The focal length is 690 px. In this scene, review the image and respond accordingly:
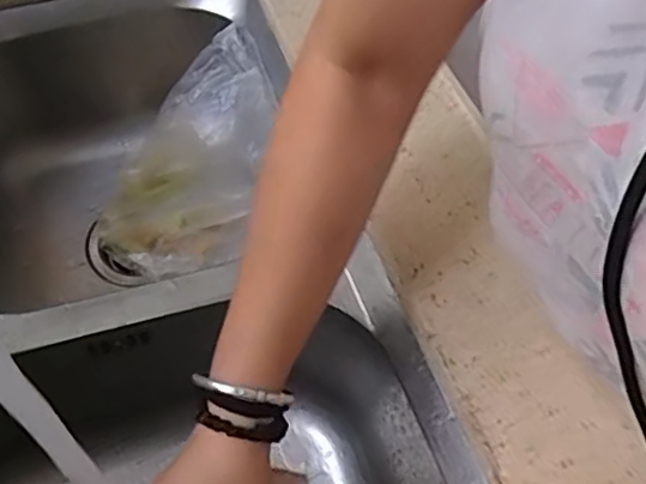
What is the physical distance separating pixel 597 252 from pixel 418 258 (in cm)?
20.9

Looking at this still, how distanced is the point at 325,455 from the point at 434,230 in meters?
0.239

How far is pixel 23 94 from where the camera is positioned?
0.692 meters

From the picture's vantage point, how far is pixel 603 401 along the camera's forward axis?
1.427 ft

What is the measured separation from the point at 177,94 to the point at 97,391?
0.282m

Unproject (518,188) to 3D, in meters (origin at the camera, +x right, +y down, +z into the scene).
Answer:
(0.080, -0.023, 0.305)

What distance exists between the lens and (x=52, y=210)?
730 mm

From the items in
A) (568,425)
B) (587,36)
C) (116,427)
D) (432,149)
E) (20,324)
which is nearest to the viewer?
(587,36)

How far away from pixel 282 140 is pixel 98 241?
1.331 ft

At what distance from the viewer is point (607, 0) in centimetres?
22.4

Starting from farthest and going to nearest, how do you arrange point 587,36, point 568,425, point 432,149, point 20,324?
point 432,149
point 20,324
point 568,425
point 587,36

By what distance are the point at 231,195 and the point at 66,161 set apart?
11.07 inches

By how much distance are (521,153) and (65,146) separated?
604 millimetres

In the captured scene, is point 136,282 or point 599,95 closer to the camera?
point 599,95

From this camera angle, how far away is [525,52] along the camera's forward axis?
0.255m

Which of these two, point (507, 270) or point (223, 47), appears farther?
point (223, 47)

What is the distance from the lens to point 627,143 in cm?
24.1

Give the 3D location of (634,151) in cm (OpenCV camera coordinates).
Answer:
(9.9, -3.0, 23.9)

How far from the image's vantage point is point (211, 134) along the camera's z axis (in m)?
0.623

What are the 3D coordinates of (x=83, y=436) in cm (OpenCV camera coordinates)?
(-20.6, 16.6, 58.2)

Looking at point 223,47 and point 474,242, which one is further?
point 223,47

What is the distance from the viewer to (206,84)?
628mm

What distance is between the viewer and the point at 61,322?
0.483 metres
